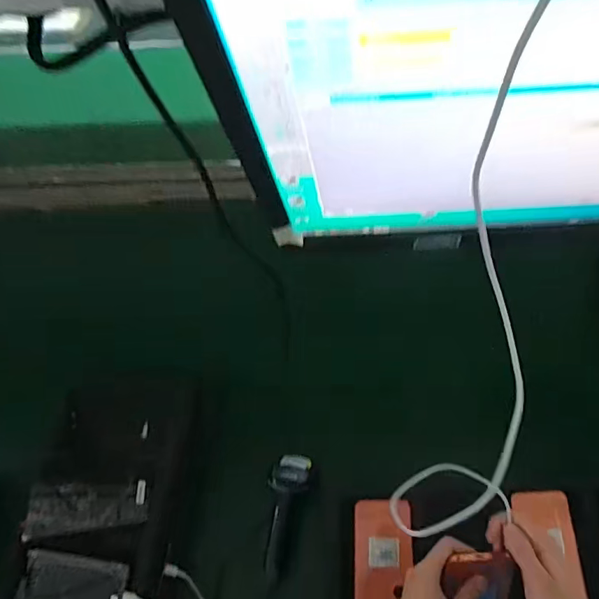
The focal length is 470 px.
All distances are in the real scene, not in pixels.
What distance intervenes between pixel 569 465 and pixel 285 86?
2.052 feet

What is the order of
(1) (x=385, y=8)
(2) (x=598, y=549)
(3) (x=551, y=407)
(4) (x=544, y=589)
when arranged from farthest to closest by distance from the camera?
(3) (x=551, y=407), (2) (x=598, y=549), (4) (x=544, y=589), (1) (x=385, y=8)

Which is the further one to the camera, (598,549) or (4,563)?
(4,563)

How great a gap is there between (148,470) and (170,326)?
0.777 feet

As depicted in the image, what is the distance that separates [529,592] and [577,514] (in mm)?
229

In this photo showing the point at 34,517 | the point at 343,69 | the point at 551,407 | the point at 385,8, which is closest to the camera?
the point at 385,8

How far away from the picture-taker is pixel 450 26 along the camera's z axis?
0.684ft

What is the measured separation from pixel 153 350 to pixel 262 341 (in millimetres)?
180

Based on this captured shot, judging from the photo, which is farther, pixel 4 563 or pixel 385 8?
pixel 4 563

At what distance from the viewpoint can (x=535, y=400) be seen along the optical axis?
65.8cm

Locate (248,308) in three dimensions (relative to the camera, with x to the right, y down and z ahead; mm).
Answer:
(-86, 20, 849)

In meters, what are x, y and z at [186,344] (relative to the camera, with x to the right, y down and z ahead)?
(-0.187, 0.081, 0.823)

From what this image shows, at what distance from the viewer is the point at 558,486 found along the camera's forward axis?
60.0 centimetres

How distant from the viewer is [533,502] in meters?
0.59

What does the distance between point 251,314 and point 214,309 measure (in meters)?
0.06

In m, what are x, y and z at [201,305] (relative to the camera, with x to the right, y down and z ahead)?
(-0.163, 0.015, 0.832)

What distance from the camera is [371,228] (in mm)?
389

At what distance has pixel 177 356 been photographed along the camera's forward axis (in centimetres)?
81.7

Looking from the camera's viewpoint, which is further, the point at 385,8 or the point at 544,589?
the point at 544,589

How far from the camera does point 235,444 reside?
80.4cm

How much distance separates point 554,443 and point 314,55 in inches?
24.62

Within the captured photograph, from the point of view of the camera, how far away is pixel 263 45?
0.23m

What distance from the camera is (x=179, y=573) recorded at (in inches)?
26.32
